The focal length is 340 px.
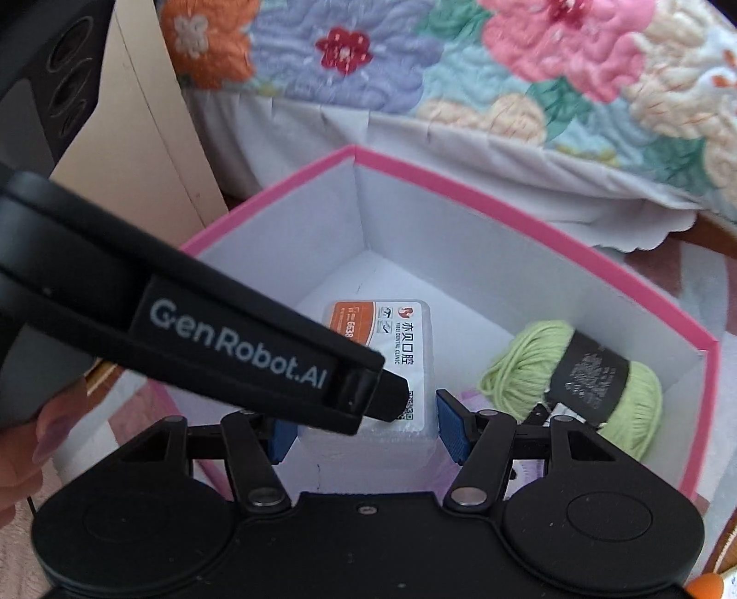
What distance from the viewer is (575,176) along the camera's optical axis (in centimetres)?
21.6

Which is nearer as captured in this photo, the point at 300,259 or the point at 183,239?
the point at 300,259

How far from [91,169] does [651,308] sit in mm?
405

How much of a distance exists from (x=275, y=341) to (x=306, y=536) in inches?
1.34

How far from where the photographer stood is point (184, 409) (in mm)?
243

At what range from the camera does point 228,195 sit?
1.266 feet

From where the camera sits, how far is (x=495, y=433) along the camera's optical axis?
0.08 m

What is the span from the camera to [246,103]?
27.9 cm

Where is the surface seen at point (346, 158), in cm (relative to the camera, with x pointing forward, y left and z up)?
(24.0, 1.5, 12.3)

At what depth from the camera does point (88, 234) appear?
34 millimetres

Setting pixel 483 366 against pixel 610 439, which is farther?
pixel 483 366

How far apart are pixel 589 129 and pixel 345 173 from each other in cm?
19.4

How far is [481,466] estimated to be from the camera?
66 millimetres

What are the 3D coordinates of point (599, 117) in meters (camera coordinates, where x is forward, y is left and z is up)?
(0.171, -0.166, 0.144)

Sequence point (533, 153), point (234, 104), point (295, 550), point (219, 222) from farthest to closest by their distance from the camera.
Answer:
point (234, 104) > point (533, 153) > point (219, 222) > point (295, 550)

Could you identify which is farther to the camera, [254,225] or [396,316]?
[254,225]

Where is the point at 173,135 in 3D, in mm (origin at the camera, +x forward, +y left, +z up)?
(239, 173, 164)

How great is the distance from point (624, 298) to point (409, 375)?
13.3 centimetres

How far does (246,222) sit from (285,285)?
0.07 metres

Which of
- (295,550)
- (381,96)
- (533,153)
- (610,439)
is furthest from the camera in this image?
(381,96)

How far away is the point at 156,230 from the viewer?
0.28 meters

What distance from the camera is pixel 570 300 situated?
18.6cm
